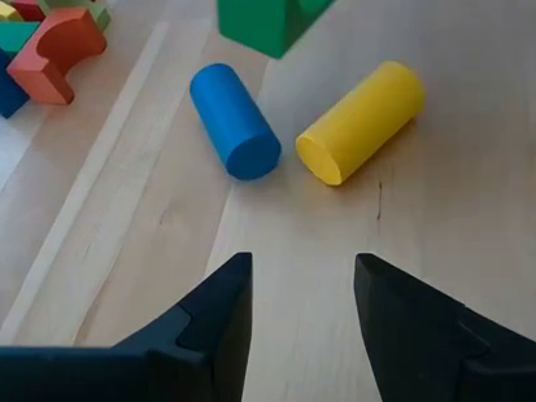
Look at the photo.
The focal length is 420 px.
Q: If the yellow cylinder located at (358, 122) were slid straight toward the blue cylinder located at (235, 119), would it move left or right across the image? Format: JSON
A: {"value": "left"}
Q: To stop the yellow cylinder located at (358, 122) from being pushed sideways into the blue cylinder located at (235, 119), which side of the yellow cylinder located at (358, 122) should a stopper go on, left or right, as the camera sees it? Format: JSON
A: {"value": "left"}
